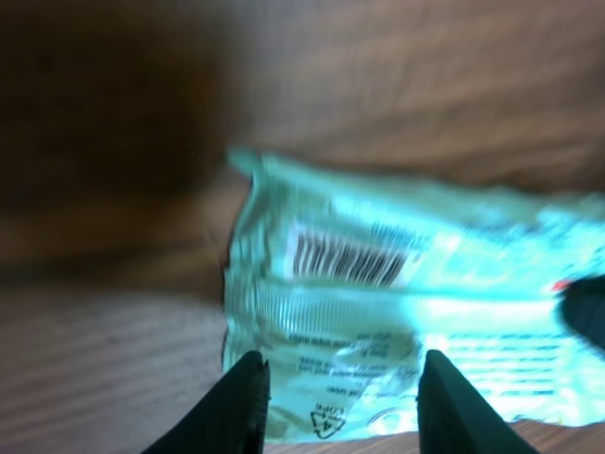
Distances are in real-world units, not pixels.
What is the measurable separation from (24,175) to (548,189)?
0.136 meters

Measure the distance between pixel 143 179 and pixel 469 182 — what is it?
0.083 m

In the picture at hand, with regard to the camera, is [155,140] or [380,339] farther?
[380,339]

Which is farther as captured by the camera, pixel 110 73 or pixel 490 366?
pixel 490 366

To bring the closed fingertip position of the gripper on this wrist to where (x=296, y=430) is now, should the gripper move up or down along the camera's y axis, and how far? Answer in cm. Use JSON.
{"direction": "down", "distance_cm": 2.4}

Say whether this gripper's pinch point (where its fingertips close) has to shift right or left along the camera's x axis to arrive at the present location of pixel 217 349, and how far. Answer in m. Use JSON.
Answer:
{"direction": "left", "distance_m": 0.030}

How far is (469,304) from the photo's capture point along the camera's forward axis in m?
0.115

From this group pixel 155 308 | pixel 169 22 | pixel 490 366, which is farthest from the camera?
pixel 490 366

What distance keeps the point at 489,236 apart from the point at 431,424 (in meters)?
0.059

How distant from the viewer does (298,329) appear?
107 millimetres

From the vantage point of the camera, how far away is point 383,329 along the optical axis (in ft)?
0.367

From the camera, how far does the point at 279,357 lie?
0.355 ft

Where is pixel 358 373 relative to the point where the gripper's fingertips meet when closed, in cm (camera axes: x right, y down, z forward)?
(0.8, 0.7, 1.7)

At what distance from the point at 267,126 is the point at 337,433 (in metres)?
0.089

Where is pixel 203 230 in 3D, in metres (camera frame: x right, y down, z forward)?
(-0.022, 0.001, 0.095)

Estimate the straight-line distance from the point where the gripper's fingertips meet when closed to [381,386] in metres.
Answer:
0.028

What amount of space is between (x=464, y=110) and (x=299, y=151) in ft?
0.148

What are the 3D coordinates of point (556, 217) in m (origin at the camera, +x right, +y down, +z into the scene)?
(0.074, -0.003, 0.113)

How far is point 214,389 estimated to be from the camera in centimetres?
7.5

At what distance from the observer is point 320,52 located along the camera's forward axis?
0.284 feet

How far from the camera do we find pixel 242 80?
8.4 cm

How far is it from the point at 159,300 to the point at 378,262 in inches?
2.13

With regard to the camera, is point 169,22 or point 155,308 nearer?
point 169,22

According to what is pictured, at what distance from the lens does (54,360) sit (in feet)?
0.320

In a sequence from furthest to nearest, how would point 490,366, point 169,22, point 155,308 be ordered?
1. point 490,366
2. point 155,308
3. point 169,22

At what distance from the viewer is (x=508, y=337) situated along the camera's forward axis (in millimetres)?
121

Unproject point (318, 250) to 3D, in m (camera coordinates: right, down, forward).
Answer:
(0.004, 0.006, 0.101)
